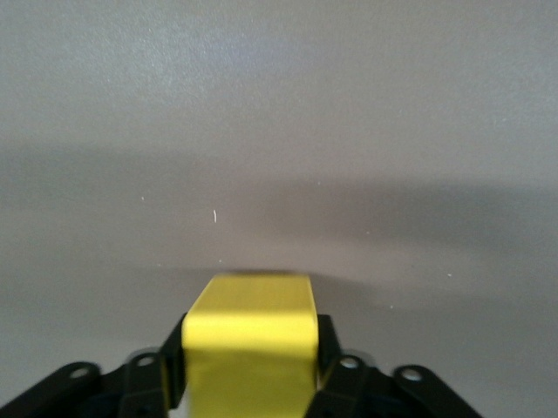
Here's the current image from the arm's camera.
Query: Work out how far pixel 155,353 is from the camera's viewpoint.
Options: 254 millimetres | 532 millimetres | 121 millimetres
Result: 121 millimetres
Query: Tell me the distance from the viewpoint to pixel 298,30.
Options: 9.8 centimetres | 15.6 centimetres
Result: 15.6 centimetres
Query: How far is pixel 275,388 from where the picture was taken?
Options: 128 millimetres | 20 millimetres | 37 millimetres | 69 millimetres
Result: 128 millimetres
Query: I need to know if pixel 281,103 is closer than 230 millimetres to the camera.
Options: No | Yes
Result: Yes
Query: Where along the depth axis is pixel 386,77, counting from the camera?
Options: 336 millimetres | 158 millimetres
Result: 158 millimetres
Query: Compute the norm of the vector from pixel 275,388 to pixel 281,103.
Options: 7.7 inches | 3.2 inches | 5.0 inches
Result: 5.0 inches
